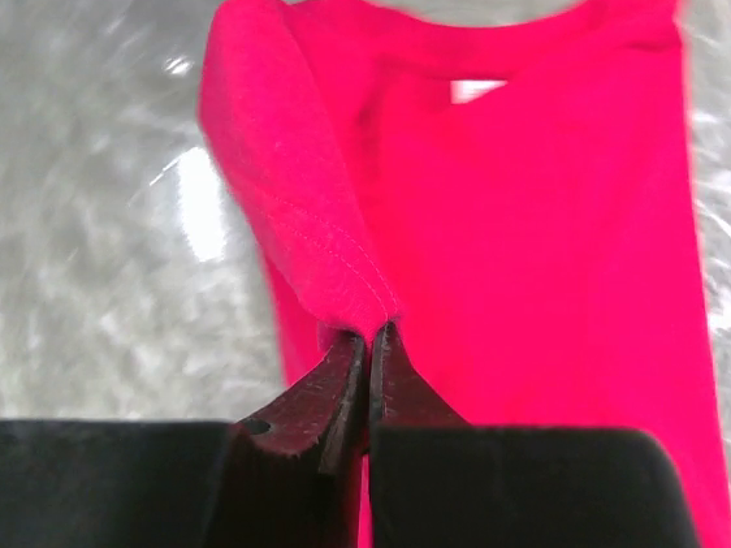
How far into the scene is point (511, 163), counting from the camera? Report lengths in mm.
279

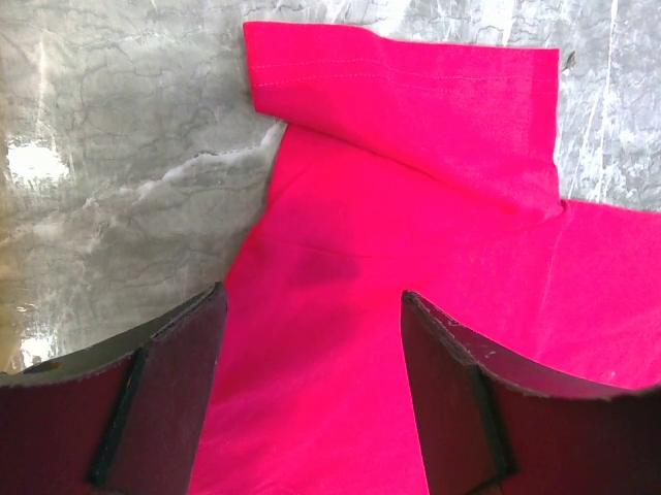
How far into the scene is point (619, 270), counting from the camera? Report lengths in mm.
320

